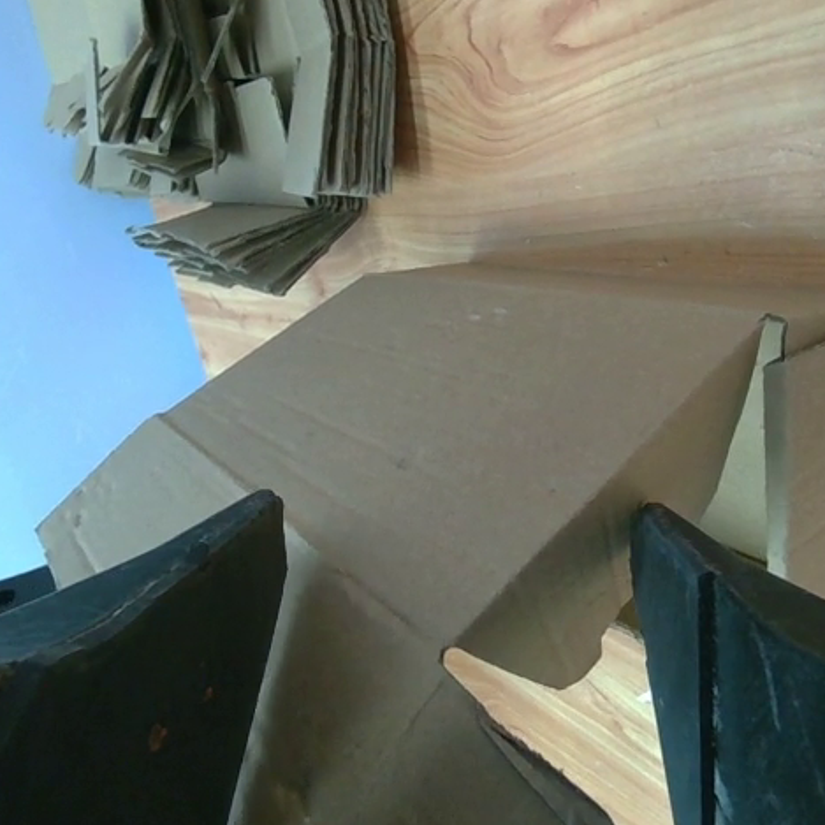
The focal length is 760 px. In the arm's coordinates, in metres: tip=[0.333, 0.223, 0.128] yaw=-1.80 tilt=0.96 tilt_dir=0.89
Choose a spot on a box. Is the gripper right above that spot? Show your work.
Box: pixel (486, 403)
Where the gripper would land: (456, 507)
Gap right in the image ~ -0.019 m, after correcting for the viewing angle (in raw pixels, the point is right of the landing spot)
Gap up in the image ~ 0.009 m
Image right, in the arm's axes = (cos(yaw), sin(yaw)) = (cos(-1.80), sin(-1.80)) = (-0.227, -0.974)
Image up, in the arm's axes = (-sin(yaw), cos(yaw)) = (0.974, -0.227)
Move = gap right * image right + gap up * image up = -0.019 * (-0.227, -0.974) + 0.009 * (0.974, -0.227) = (0.013, 0.016) m
Target = tip + move = (0.333, 0.223) + (0.013, 0.016) = (0.346, 0.239) m
Length of the move = sqrt(0.013**2 + 0.016**2) = 0.021 m
Lined up (within 0.02 m)? 0.021 >= 0.02, so no
